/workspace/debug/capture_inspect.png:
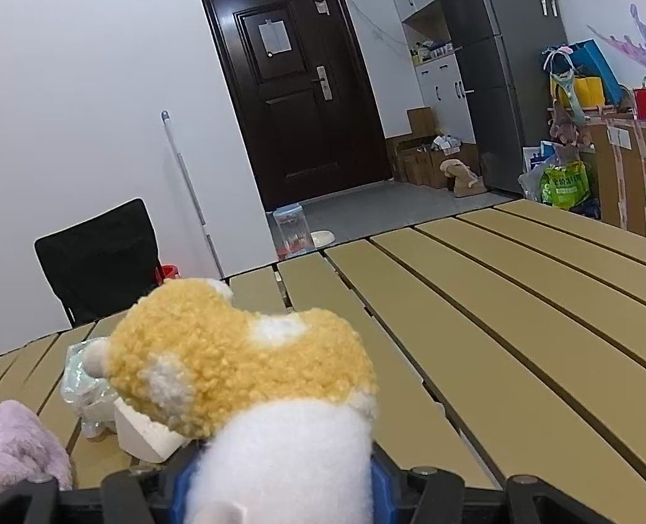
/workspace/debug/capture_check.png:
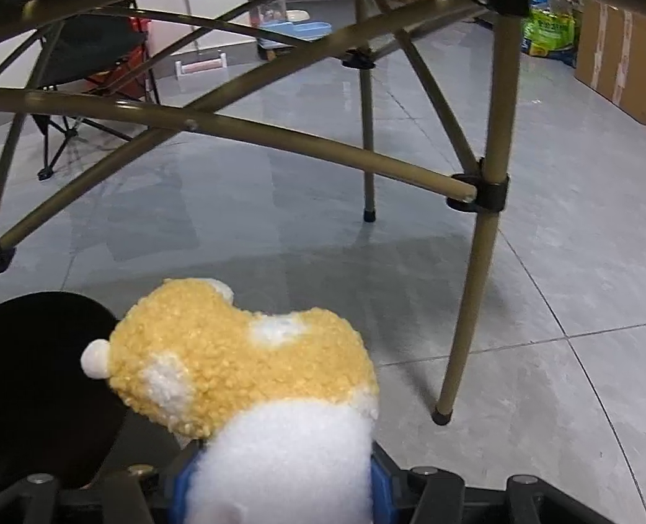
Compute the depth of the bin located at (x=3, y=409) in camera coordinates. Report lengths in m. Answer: 0.33 m.
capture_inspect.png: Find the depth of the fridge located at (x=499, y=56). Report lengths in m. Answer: 2.24 m.
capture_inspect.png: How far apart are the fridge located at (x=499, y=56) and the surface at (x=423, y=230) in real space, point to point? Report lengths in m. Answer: 2.20 m.
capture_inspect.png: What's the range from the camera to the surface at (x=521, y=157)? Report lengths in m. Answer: 2.40 m.
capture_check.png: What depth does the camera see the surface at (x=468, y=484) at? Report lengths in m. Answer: 0.46 m.
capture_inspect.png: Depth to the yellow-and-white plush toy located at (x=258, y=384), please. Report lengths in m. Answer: 0.13 m.
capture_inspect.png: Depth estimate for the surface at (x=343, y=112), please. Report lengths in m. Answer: 3.95 m.
